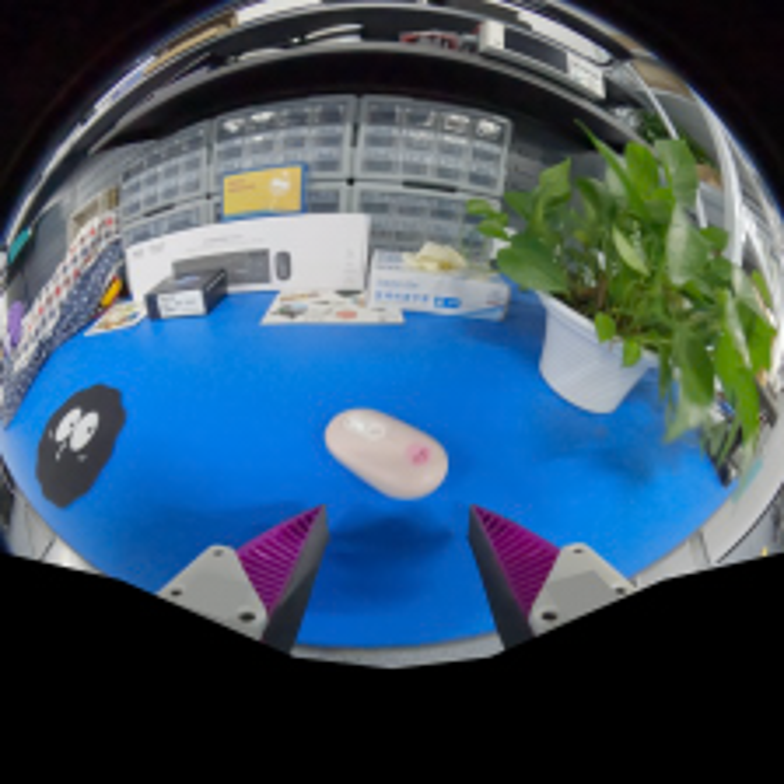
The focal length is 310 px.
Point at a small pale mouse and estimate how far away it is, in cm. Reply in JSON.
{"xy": [397, 460], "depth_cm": 21.4}
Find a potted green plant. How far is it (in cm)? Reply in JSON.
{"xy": [628, 285], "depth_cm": 21.2}
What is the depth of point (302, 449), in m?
0.247
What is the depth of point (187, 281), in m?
0.424
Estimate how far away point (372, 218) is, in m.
0.504
